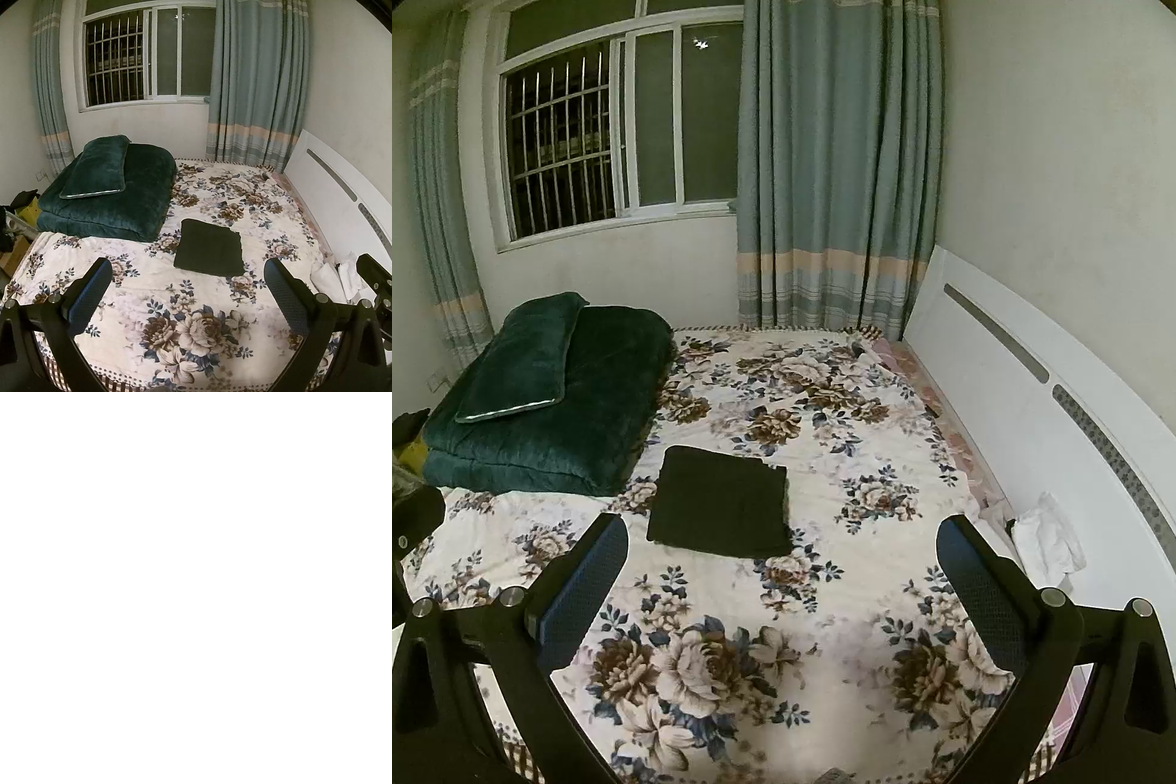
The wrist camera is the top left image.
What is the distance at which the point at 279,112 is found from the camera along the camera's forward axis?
4.572 feet

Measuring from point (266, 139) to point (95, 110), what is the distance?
1.694 m

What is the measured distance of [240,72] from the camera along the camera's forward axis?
4.144 feet

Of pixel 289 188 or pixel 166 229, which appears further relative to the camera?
pixel 289 188

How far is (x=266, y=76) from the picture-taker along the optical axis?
1.239 meters

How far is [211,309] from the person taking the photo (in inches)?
24.69

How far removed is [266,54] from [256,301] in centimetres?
172.7

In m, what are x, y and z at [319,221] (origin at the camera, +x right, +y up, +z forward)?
(0.856, -0.161, 1.064)

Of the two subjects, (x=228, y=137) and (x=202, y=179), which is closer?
(x=202, y=179)

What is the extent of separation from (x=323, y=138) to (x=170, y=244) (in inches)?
52.14

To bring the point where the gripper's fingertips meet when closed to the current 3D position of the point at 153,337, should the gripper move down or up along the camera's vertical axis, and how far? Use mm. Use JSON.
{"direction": "down", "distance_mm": 468}

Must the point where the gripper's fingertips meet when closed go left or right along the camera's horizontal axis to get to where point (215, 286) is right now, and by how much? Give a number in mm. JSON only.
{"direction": "right", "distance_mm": 96}

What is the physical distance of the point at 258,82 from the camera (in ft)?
4.216

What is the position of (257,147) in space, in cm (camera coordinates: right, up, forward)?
(58.9, 46.0, 165.3)

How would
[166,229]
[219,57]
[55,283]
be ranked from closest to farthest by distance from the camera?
[55,283] → [166,229] → [219,57]

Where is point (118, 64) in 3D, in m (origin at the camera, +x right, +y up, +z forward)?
(-0.779, 1.380, 1.423)

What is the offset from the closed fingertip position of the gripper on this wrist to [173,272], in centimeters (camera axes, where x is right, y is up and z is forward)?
(-8.9, -29.4, 62.7)

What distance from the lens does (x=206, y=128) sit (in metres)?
1.640

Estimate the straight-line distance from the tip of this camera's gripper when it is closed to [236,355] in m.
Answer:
0.640

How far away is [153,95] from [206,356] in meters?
1.943

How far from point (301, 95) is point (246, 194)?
1091mm

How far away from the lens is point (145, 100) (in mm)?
1568

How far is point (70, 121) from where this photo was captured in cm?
154.9

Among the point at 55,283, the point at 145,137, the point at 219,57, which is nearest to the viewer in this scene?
the point at 55,283

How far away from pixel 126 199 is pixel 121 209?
0.067m

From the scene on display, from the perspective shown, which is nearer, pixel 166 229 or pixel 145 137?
pixel 166 229

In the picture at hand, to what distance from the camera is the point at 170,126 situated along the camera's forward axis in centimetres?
163.9
